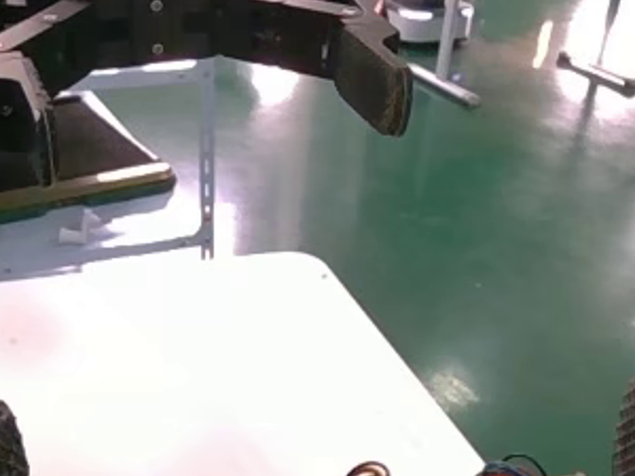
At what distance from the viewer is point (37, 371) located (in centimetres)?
95.2

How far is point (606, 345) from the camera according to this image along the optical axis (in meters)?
2.214

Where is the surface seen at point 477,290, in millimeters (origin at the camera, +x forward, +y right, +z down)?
(2401, 404, 140)

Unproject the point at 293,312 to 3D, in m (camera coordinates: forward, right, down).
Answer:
(1.087, -0.031, 0.089)

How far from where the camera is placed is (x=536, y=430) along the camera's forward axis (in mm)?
1921

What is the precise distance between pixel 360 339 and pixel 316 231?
1.607m

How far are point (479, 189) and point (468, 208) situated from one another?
130mm

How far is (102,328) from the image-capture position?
1029 mm

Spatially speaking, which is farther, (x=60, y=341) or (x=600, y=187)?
(x=600, y=187)

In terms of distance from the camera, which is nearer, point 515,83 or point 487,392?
point 487,392

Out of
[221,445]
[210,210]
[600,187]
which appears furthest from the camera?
[600,187]

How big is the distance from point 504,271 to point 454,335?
360 millimetres

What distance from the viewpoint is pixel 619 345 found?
2218 mm

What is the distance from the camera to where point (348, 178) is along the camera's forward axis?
2.981m

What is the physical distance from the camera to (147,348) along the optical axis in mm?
1005

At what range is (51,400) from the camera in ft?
2.985

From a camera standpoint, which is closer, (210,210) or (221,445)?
(221,445)

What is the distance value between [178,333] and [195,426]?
6.52 inches

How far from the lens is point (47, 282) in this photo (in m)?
1.120

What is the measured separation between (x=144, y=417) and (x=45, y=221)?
0.950 meters

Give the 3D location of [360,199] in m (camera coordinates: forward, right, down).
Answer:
(2.840, 0.125, -0.110)

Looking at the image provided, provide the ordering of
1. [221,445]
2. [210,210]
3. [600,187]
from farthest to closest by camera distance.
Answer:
[600,187] → [210,210] → [221,445]

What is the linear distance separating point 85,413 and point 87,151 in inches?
46.15
